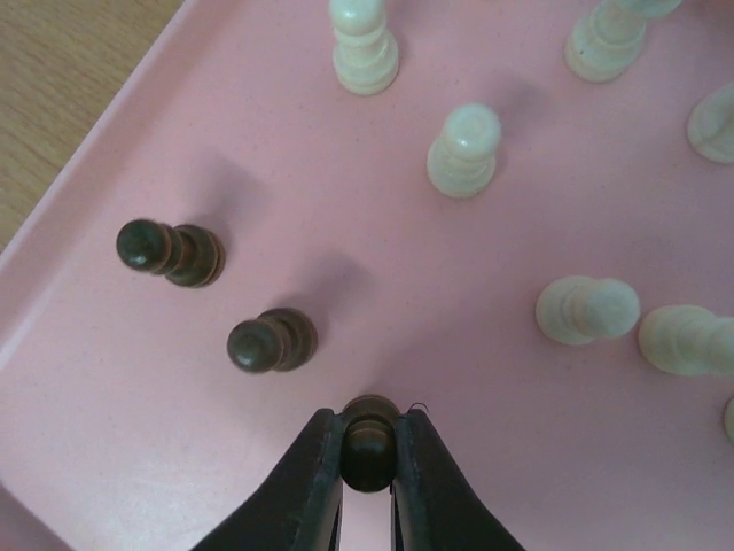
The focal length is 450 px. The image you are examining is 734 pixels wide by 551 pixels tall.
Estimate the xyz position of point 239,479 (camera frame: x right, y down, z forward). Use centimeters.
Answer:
(-3.2, 5.1, 11.1)

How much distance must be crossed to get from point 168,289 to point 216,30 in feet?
0.227

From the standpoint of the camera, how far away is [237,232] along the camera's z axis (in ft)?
0.380

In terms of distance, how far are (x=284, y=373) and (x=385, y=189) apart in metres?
0.052

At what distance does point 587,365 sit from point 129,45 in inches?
5.85

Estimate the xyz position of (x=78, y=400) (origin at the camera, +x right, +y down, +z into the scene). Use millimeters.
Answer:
(-76, 33, 117)

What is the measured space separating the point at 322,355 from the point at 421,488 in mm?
55

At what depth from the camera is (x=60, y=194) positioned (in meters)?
0.110

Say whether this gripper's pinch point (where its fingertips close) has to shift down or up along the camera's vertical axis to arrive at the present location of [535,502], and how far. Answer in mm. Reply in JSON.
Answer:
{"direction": "down", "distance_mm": 19}

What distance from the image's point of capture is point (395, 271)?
11.1 centimetres

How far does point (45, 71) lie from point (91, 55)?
14 mm

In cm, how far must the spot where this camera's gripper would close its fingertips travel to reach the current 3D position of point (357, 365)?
1.9

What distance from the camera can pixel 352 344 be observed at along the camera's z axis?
11.1 cm

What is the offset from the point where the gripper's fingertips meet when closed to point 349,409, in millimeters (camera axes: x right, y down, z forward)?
(-5, -5, 3)

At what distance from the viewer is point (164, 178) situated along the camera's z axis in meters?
0.119

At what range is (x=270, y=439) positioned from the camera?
11.1 centimetres

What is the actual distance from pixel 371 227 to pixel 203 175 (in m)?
0.047

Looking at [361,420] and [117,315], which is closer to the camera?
[361,420]

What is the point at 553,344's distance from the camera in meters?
0.107

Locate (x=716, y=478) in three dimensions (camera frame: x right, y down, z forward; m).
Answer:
(0.079, 0.046, 0.101)

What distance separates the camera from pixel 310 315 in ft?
0.369

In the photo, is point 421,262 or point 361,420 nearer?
point 361,420

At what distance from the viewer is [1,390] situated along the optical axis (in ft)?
0.389

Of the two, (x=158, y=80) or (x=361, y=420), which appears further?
(x=158, y=80)

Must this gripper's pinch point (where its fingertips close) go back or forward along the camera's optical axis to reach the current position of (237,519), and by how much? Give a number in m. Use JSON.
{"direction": "back", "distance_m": 0.042}
